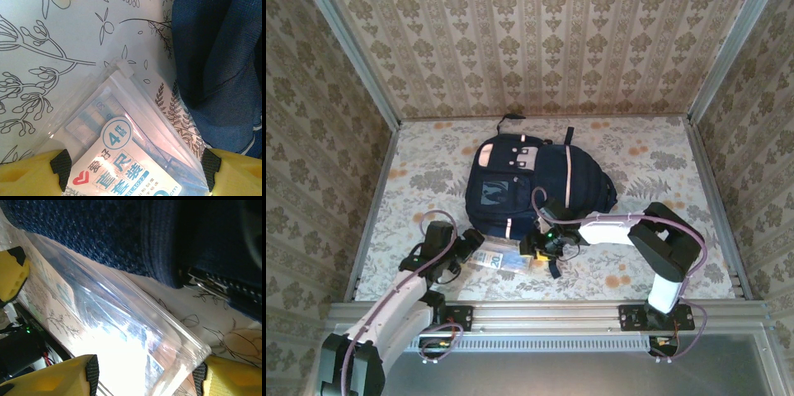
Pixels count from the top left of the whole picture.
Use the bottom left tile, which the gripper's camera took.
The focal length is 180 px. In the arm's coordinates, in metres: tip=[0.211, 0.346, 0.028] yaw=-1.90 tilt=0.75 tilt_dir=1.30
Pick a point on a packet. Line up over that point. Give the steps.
Packet: pixel (132, 334)
Going straight down, the gripper lands at: (166, 343)
Error right in the picture ≈ -0.028 m
Error up in the picture ≈ -0.008 m, after correcting for the viewing angle (in raw pixels, the point is above the landing spot)
Picture right, in the arm's axes = (cos(yaw), sin(yaw)) = (cos(-1.90), sin(-1.90)) = (-0.323, -0.946)
Picture up, in the arm's axes = (-sin(yaw), cos(yaw)) = (0.946, -0.323)
Move = error right × picture right + error up × picture up = -0.028 × (-0.323, -0.946) + (-0.008) × (0.946, -0.323) = (0.001, 0.029) m
New position = tip + move = (0.211, 0.346) + (0.001, 0.029) = (0.212, 0.375) m
Length of the move = √(0.001² + 0.029²) = 0.029 m
Lined up to begin with (within 0.02 m)? 0.029 ≥ 0.02, so no
